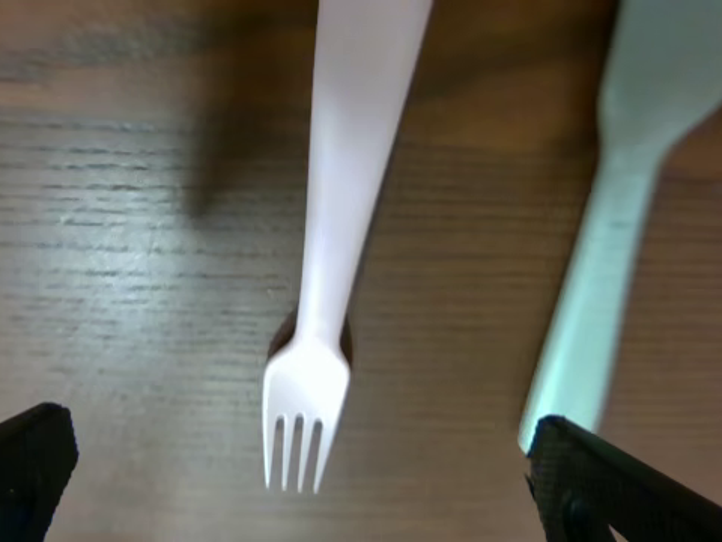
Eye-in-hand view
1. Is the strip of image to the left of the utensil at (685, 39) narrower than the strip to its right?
No
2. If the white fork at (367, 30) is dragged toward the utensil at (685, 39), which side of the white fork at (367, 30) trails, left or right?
Left
